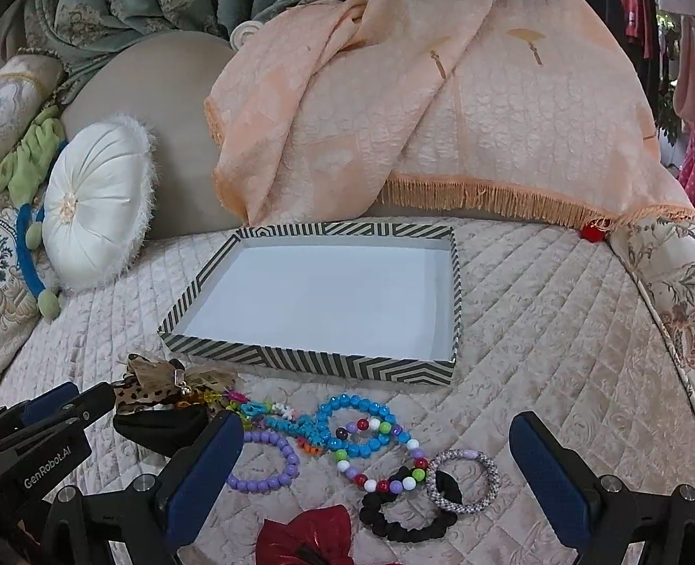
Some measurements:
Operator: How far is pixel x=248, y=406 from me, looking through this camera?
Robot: 25 cm.
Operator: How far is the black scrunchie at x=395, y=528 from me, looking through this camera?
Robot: 16 cm.
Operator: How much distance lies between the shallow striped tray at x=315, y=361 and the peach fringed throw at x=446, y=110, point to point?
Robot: 39 cm.
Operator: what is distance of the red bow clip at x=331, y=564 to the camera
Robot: 14 cm.
